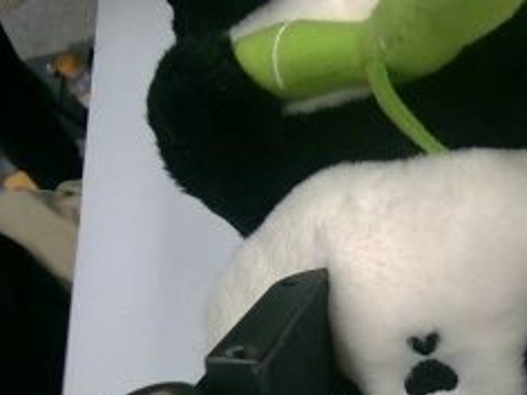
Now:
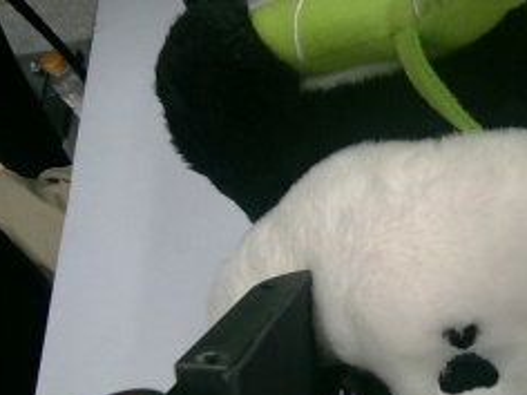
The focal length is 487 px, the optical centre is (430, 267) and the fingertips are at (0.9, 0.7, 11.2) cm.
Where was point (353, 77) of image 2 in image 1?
[331, 101]
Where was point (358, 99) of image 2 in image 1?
[336, 121]
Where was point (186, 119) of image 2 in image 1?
[177, 147]
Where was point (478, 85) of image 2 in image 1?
[446, 107]
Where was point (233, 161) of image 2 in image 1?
[222, 185]
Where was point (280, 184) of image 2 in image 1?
[265, 203]
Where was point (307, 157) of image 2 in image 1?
[290, 177]
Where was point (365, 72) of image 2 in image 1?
[342, 96]
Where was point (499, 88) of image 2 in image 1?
[465, 109]
